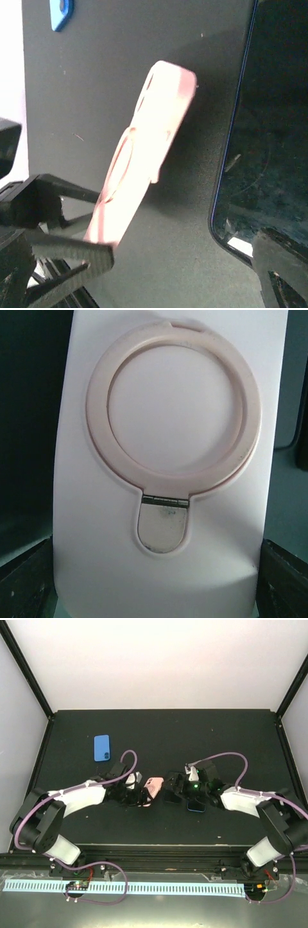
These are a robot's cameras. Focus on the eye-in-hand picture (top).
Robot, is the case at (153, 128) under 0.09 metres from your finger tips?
Yep.
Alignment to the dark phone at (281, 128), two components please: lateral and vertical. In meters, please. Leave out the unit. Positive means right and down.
+0.063, -0.033
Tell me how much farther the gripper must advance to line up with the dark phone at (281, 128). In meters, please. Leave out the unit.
0.037
